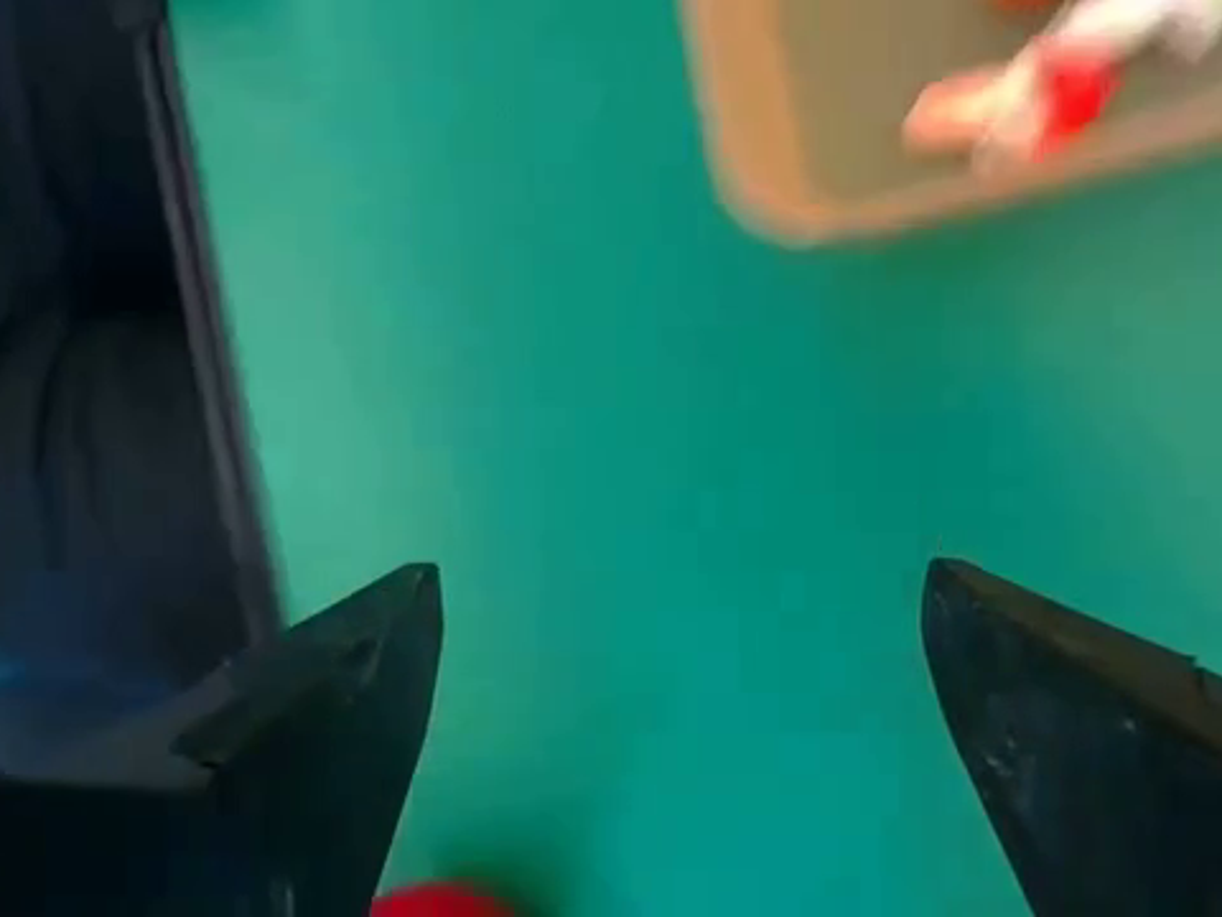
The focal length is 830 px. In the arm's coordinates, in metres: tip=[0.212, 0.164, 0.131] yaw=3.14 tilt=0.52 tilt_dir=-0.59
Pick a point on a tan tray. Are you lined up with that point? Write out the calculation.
Tan tray: pixel (815, 67)
Spot straight below the gripper: (857, 492)
Gap right in the picture ≈ -0.012 m
Gap up in the picture ≈ 0.113 m
Picture right, in the arm's axes = (cos(yaw), sin(yaw)) = (cos(3.14), sin(3.14)) = (-1.000, 0.002)
Picture up, in the arm's axes = (-sin(yaw), cos(yaw)) = (-0.002, -1.000)
Move = gap right × picture right + gap up × picture up = -0.012 × (-1.000, 0.002) + 0.113 × (-0.002, -1.000) = (0.012, -0.113) m
New position = tip + move = (0.212, 0.164) + (0.012, -0.113) = (0.224, 0.051) m
Distance to move = √(0.012² + (-0.113)²) = 0.114 m
Lined up (within 0.02 m)? 0.114 ≥ 0.02, so no
